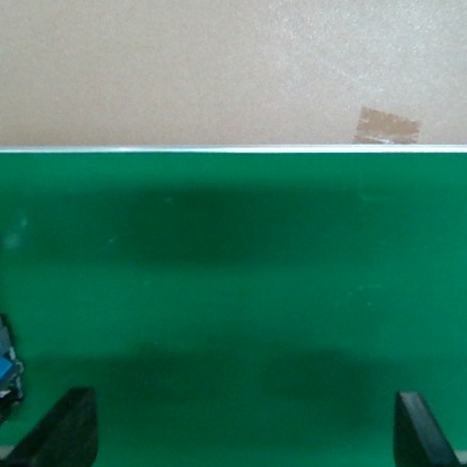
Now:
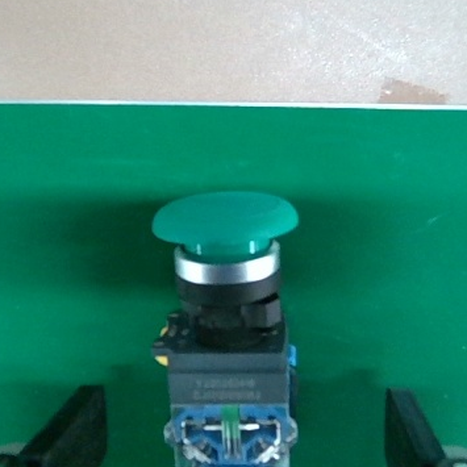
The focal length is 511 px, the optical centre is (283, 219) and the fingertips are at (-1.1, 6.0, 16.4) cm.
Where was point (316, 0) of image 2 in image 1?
[300, 41]
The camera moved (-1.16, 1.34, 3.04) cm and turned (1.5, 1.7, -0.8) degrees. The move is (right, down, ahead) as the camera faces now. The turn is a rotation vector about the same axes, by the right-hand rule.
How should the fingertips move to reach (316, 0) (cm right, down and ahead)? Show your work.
Same point in image 1: (300, 41)
Lens distortion: small
Without the rotation = (300, 41) rotated by (-1.5, -1.7, 0.8) degrees = (287, 56)
Shift in y = 56 - 0 = 56 px
Pixels from centre = 56 - 219 = -163 px
Depth = (focal length · move down - pixels from centre · move ahead) / shift = (511 · 1.34 - (-163) · 3.04) / 56 = (684.74 - (-495.52)) / 56 = 1180.26 / 56 = 21.1 cm
Right of the camera = (x - centre x) · depth / focal length = (316 - 283) · 21.1 / 511 = 1.4 cm
Down from the camera = (y - centre y) · depth / focal length = (0 - 219) · 21.1 / 511 = -9.0 cm
From the fingertips = (right, down, depth) - fingertips = (1.4, -9.0, 21.1) - (-1.1, 6.0, 16.4) = (2.5, -15.0, 4.7) cm
Would the fingertips close on that exact spot? no
